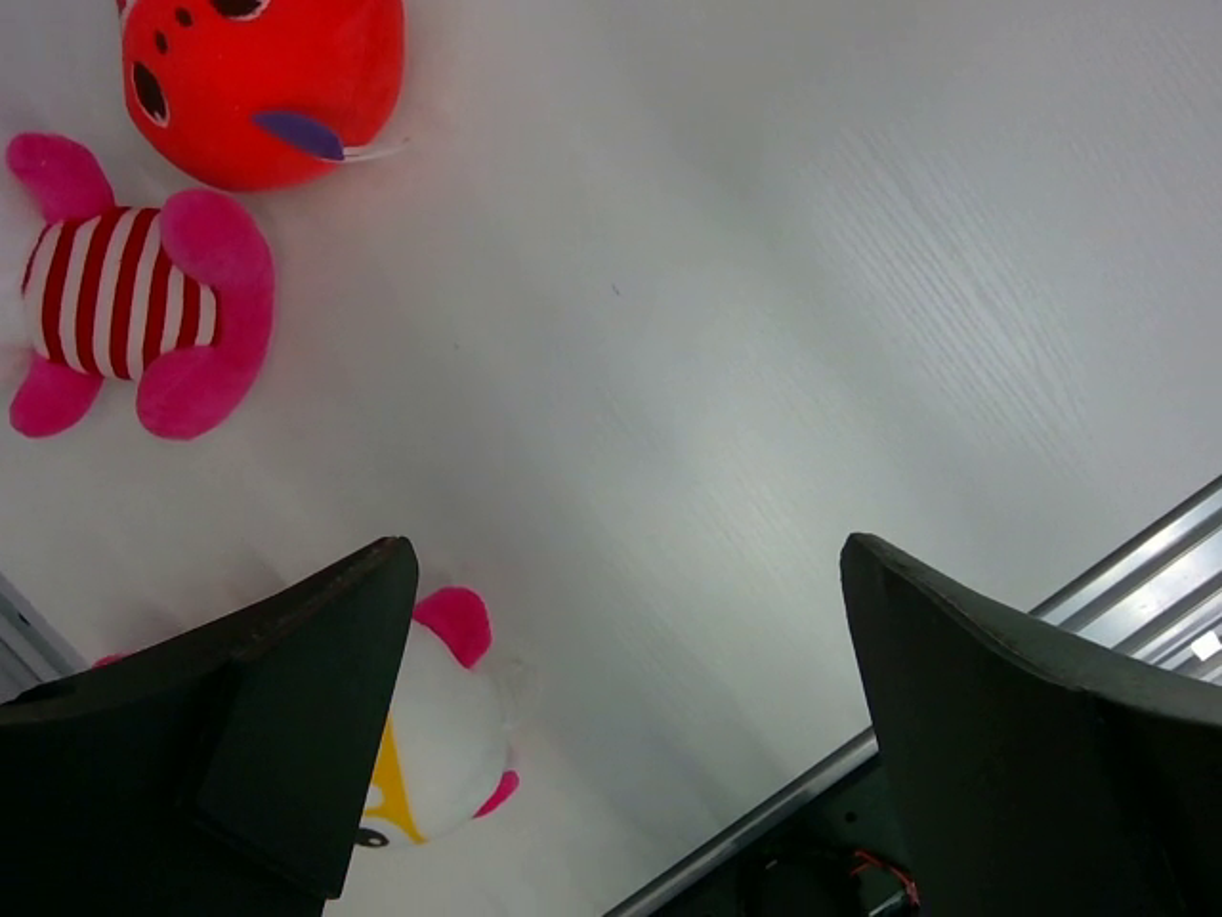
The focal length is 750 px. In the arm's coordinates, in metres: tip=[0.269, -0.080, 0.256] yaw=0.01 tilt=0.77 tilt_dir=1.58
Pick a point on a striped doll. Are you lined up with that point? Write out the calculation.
Striped doll: at (149, 297)
Spot straight below the gripper: (631, 452)
Error right in the image ≈ -0.207 m
Error up in the image ≈ 0.073 m
Image right, in the arm's axes = (cos(yaw), sin(yaw)) = (cos(0.01), sin(0.01)) = (1.000, 0.010)
Image up, in the arm's axes = (-sin(yaw), cos(yaw)) = (-0.010, 1.000)
Move = error right * image right + error up * image up = -0.207 * (1.000, 0.010) + 0.073 * (-0.010, 1.000) = (-0.208, 0.071) m
Target = tip + move = (0.269, -0.080) + (-0.208, 0.071) = (0.061, -0.009) m
Distance to move = sqrt((-0.208)^2 + 0.071^2) = 0.220 m
Lined up (within 0.02 m)? 0.220 >= 0.02, so no
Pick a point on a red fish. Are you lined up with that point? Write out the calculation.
Red fish: at (252, 94)
Spot straight below the gripper: (631, 452)
Error right in the image ≈ -0.144 m
Error up in the image ≈ 0.145 m
Image right, in the arm's axes = (cos(yaw), sin(yaw)) = (cos(0.01), sin(0.01)) = (1.000, 0.010)
Image up, in the arm's axes = (-sin(yaw), cos(yaw)) = (-0.010, 1.000)
Move = error right * image right + error up * image up = -0.144 * (1.000, 0.010) + 0.145 * (-0.010, 1.000) = (-0.145, 0.144) m
Target = tip + move = (0.269, -0.080) + (-0.145, 0.144) = (0.124, 0.064) m
Distance to move = sqrt((-0.145)^2 + 0.144^2) = 0.204 m
Lined up (within 0.02 m)? 0.204 >= 0.02, so no
